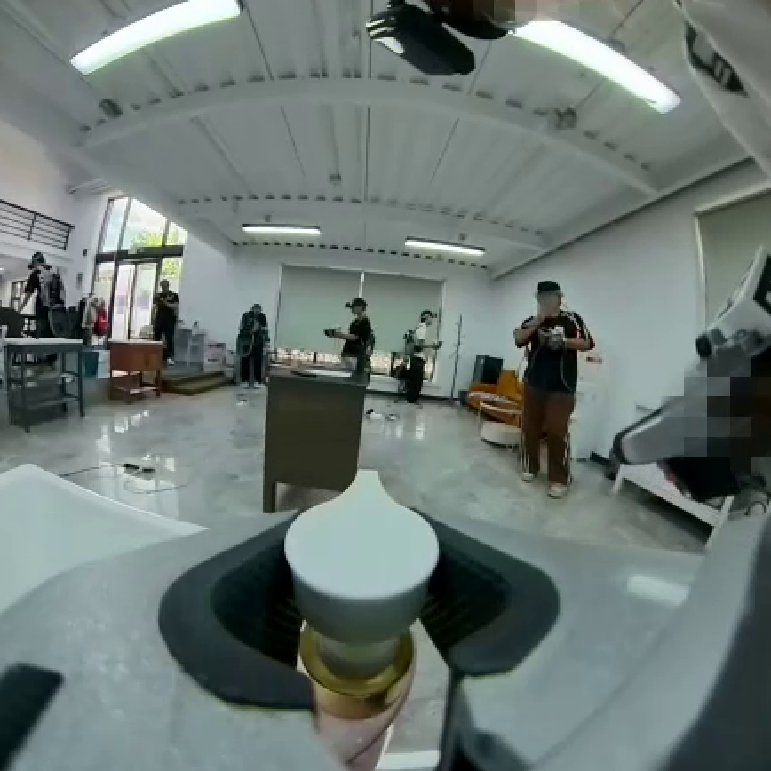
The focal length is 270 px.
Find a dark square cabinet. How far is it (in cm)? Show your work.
Location: (315, 436)
Edge pixels: (263, 436), (359, 443)
Span in the image = sqrt((359 - 263)**2 + (443 - 436)**2) = 96 px
True span ~ 47.4 cm
Depth = focal length * true span / span in the image = 270 * 47.4 / 96 = 133.3 cm
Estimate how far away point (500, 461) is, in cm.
237.6
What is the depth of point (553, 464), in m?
1.780
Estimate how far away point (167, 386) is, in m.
3.611
